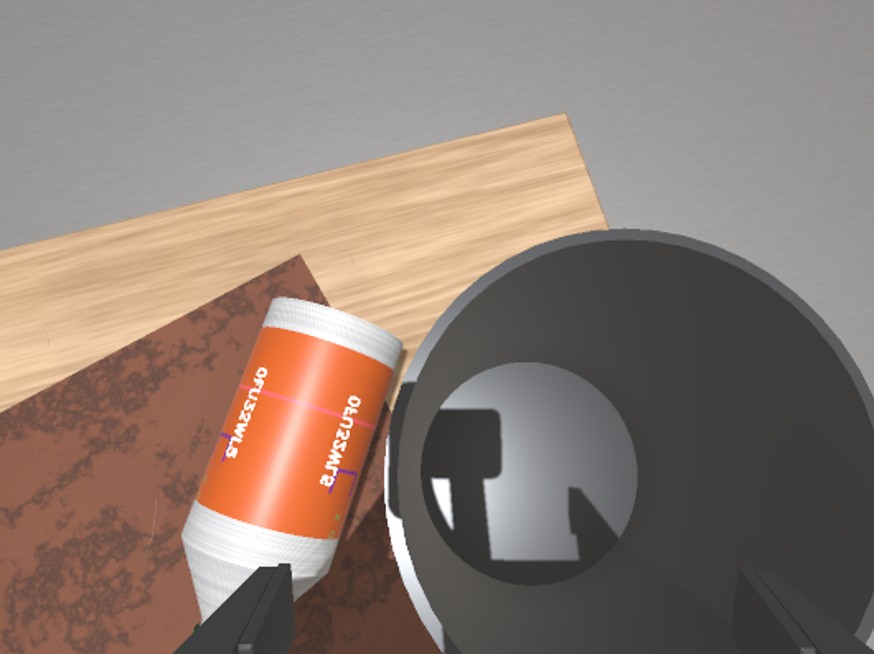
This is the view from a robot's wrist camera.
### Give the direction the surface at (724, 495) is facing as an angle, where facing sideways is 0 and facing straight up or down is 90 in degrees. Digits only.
0

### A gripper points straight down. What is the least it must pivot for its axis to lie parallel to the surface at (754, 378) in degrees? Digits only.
0

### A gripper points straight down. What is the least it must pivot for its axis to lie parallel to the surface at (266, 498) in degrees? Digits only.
83

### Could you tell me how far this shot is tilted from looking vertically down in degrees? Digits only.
14

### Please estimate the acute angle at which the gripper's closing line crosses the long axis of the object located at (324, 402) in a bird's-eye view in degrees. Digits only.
74

